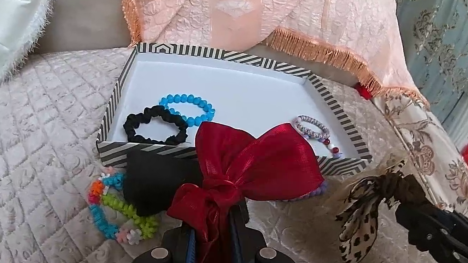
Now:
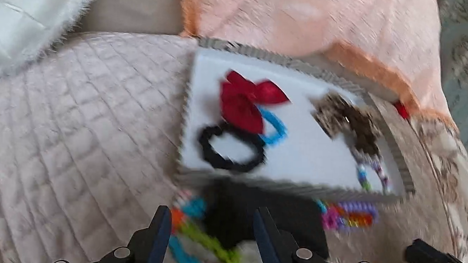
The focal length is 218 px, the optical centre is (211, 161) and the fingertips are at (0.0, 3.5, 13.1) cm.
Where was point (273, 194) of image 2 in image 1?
[189, 161]
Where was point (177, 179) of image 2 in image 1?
[102, 158]
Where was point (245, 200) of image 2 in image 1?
[156, 167]
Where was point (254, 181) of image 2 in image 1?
[171, 151]
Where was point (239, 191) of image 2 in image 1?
[149, 158]
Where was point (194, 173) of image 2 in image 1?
[111, 148]
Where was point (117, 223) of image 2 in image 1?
[55, 199]
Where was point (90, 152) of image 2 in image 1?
[40, 147]
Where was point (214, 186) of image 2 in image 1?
[127, 157]
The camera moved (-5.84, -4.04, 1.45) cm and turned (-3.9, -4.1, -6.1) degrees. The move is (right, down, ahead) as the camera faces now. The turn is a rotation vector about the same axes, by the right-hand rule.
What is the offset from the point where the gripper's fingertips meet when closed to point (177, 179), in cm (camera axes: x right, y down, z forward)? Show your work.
Match in image 1: (102, 158)
Lens distortion: too large to triangulate
Depth by eye ≈ 17.4 cm
Right of the camera = (x − centre x) × depth / focal length = (177 − 211) × 17.4 / 218 = -2.7 cm
Down from the camera = (y − centre y) × depth / focal length = (179 − 161) × 17.4 / 218 = 1.4 cm
Offset = (right, down, depth) − fingertips = (-2.7, 1.4, 17.4) − (0.0, 3.5, 13.1) = (-2.7, -2.1, 4.3) cm
Would closing now pinch that exact spot? no
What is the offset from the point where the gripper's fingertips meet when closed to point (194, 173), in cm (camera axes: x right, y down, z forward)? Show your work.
Match in image 1: (111, 148)
Lens distortion: too large to triangulate
Depth by eye ≈ 16.3 cm
Right of the camera = (x − centre x) × depth / focal length = (194 − 211) × 16.3 / 218 = -1.3 cm
Down from the camera = (y − centre y) × depth / focal length = (173 − 161) × 16.3 / 218 = 0.9 cm
Offset = (right, down, depth) − fingertips = (-1.3, 0.9, 16.3) − (0.0, 3.5, 13.1) = (-1.3, -2.6, 3.2) cm
Would closing now pinch that exact spot? no
